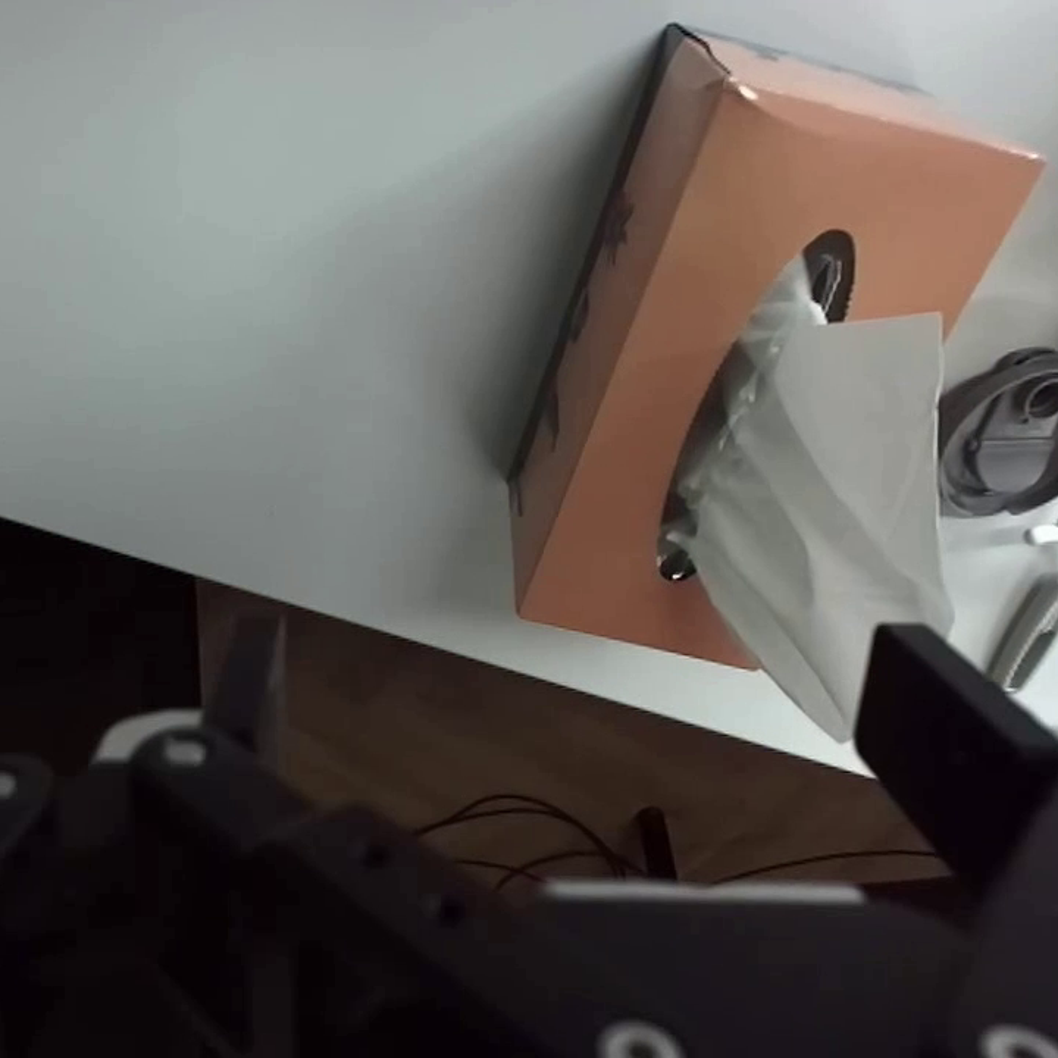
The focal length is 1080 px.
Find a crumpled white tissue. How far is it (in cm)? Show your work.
Position in the image: (848, 470)
Edges: (757, 661), (927, 314)
Size in the image = √((927 − 757)² + (661 − 314)²) = 386 px
Physical size ≈ 14.0 cm
Distance = focal length × physical size ÷ size in the image = 1080 × 14.0 ÷ 386 = 39.2 cm
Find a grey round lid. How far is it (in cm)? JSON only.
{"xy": [1023, 434], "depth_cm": 53.4}
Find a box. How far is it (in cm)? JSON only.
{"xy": [916, 191], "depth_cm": 37.4}
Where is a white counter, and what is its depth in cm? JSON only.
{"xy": [18, 281], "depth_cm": 54.1}
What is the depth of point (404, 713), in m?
1.744
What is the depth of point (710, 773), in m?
1.797
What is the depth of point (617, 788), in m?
1.824
